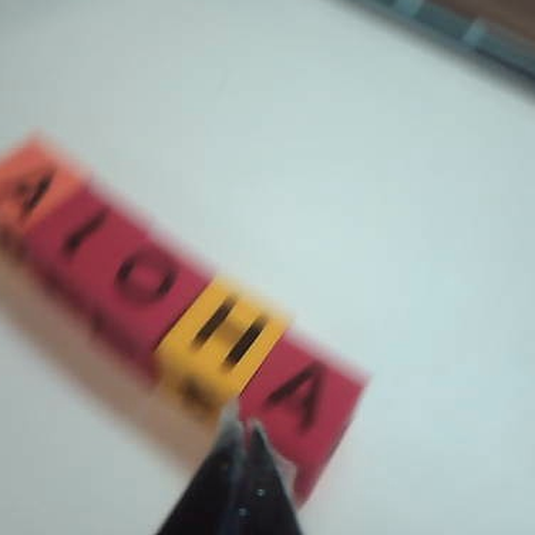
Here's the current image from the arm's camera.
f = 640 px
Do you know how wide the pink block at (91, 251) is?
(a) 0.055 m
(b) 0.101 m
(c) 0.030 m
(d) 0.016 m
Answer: a
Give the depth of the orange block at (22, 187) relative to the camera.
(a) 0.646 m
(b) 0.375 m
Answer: b
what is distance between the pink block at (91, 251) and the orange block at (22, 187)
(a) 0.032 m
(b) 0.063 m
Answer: b
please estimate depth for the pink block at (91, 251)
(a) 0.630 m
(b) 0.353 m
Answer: b
